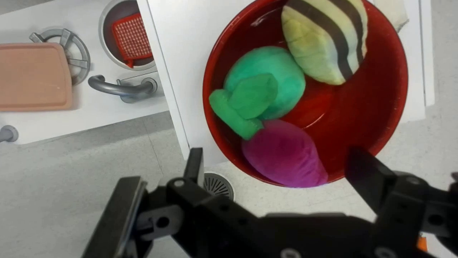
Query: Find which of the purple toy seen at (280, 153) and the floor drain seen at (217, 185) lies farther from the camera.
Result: I think the floor drain.
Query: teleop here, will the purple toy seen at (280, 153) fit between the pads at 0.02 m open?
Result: No
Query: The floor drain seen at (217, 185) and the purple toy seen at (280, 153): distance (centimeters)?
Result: About 104.7 cm, straight-line.
